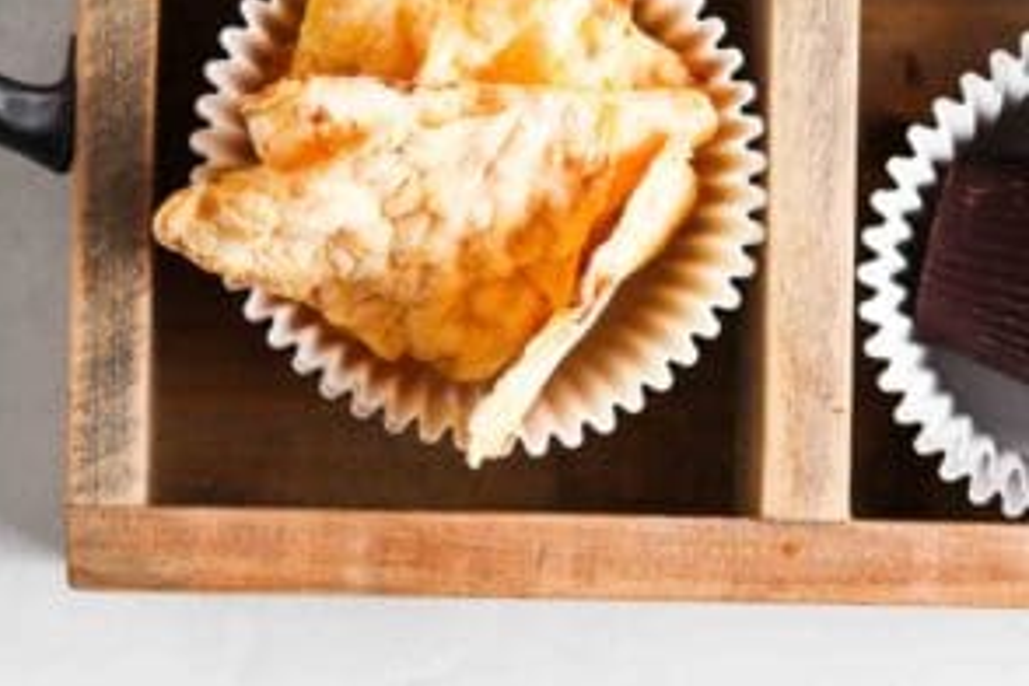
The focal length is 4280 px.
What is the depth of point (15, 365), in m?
0.547
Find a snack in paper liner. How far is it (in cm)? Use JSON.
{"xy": [474, 173], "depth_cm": 49.0}
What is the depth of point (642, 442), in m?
0.531
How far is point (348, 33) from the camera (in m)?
0.497
